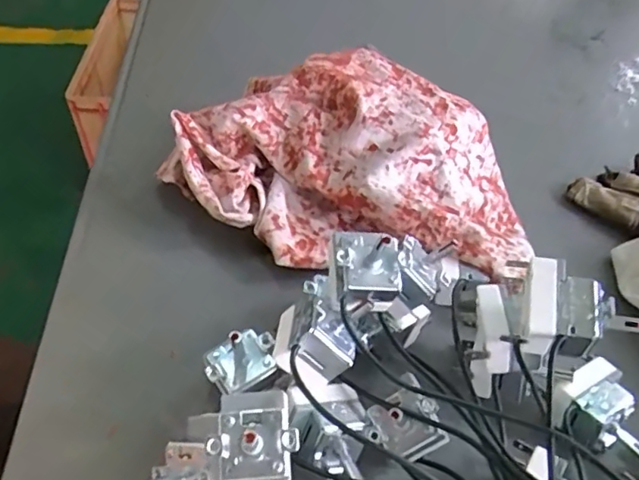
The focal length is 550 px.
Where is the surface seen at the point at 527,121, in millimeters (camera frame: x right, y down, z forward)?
(365, -208, 973)

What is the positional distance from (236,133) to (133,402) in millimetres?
183

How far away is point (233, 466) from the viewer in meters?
0.210

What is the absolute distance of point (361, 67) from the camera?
14.61 inches

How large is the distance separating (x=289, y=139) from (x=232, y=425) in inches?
8.20

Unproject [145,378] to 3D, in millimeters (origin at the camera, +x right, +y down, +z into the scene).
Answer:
(-95, 75, 301)

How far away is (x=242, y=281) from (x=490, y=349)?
0.156 metres

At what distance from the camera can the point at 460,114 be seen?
0.362 metres

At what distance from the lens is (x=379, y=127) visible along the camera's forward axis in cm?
35.1

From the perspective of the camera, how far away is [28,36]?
6.313ft

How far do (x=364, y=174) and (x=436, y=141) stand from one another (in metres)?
0.051

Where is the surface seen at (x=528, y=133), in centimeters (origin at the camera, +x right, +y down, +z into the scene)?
(37.5, -19.2, 99.4)

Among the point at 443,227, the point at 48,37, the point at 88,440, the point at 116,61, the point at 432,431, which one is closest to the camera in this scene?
the point at 432,431

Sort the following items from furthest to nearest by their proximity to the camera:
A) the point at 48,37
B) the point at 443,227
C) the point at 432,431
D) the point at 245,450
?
the point at 48,37 → the point at 443,227 → the point at 432,431 → the point at 245,450

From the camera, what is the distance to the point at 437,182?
35.3 centimetres

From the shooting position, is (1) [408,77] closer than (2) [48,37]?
Yes

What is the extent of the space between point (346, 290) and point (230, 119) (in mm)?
167

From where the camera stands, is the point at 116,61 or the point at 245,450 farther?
the point at 116,61

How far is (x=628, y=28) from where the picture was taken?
79.0 centimetres

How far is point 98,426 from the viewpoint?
28.1cm

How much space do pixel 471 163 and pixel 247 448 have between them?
240 millimetres

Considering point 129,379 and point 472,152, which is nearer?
point 129,379

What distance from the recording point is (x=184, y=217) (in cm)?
38.3
